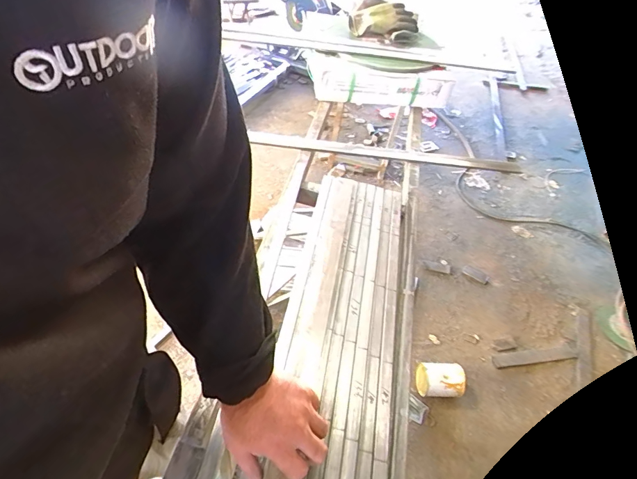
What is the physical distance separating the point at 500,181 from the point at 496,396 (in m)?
1.061

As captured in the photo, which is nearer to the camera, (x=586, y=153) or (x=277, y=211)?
(x=277, y=211)

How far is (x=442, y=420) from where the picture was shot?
1.254 m

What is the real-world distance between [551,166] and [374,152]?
5.358 feet

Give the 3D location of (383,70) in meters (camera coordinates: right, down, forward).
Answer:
(0.171, -0.443, 1.029)

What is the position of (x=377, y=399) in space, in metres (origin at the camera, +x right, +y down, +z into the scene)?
(0.087, 0.235, 0.574)

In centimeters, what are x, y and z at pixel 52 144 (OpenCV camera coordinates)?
(-10.4, -3.7, 15.4)

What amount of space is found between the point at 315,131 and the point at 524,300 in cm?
114.4

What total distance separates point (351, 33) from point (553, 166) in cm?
156.3

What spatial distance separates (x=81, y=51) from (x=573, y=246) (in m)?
2.261

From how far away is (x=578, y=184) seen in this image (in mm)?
2064

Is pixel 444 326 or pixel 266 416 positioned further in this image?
pixel 444 326

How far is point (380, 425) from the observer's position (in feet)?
1.811

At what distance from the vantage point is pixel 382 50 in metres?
1.144

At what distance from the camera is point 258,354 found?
1.442 feet

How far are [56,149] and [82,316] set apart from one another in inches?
3.52

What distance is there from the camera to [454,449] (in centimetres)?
118.7

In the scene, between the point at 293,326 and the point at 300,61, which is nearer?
the point at 293,326

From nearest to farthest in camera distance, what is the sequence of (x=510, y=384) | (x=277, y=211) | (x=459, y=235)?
(x=277, y=211)
(x=510, y=384)
(x=459, y=235)

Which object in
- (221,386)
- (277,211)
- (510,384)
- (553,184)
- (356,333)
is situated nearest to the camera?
(221,386)

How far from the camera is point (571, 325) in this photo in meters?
1.566

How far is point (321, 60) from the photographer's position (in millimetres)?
1126

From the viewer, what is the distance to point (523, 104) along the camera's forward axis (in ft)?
7.235
